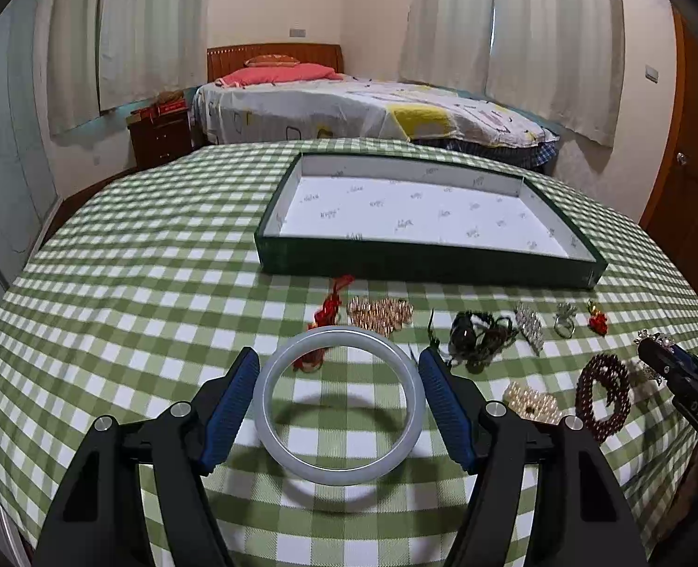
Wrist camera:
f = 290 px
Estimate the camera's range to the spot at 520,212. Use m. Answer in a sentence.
Measured from the camera, the spot at 520,212 is 0.331 meters away.
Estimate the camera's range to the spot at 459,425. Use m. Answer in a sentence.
Measured from the camera, the spot at 459,425 is 0.068 meters away.
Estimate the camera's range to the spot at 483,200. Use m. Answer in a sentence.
Measured from the camera, the spot at 483,200 is 0.345 meters away.
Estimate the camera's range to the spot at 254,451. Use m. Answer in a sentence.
Measured from the camera, the spot at 254,451 is 0.118 meters away.
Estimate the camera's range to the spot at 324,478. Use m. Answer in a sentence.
Measured from the camera, the spot at 324,478 is 0.083 meters away.
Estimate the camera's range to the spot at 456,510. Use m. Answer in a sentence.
Measured from the camera, the spot at 456,510 is 0.097 meters away.
